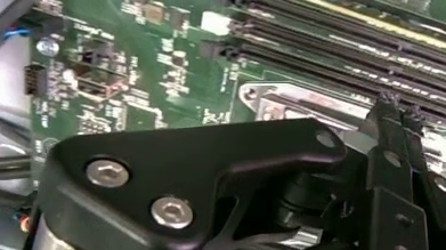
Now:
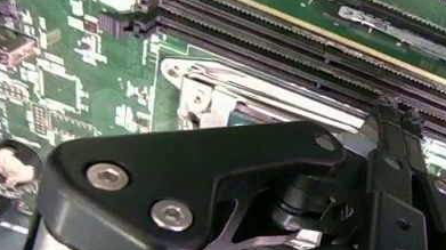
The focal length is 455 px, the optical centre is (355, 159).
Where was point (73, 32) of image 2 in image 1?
[161, 67]
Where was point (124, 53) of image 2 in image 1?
[205, 82]
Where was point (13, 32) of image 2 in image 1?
[106, 72]
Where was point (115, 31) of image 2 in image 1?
[213, 54]
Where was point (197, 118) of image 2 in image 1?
hidden
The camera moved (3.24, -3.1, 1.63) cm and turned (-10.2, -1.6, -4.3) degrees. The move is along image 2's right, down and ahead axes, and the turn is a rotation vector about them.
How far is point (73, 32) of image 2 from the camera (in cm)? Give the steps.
Match in image 1: (161, 67)
Lens distortion: small
Corrected for the turn = (161, 67) rotated by (10.2, 1.6, 4.3) degrees = (176, -35)
Disparity in x = 176 - 73 = 103 px
Pixels from centre = 176 - 355 = -179 px
Depth = (focal length * move right - pixels from centre * move ahead) / disparity = (455 * 3.24 - (-179) * 1.63) / 103 = (1474.2 - (-291.77)) / 103 = 1765.97 / 103 = 17.1 cm
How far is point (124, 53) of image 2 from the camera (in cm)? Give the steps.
Match in image 1: (205, 82)
Lens distortion: small
Corrected for the turn = (205, 82) rotated by (10.2, 1.6, 4.3) degrees = (221, -15)
Disparity in x = 221 - 124 = 97 px
Pixels from centre = 221 - 355 = -134 px
Depth = (focal length * move right - pixels from centre * move ahead) / disparity = (455 * 3.24 - (-134) * 1.63) / 97 = (1474.2 - (-218.42)) / 97 = 1692.62 / 97 = 17.4 cm
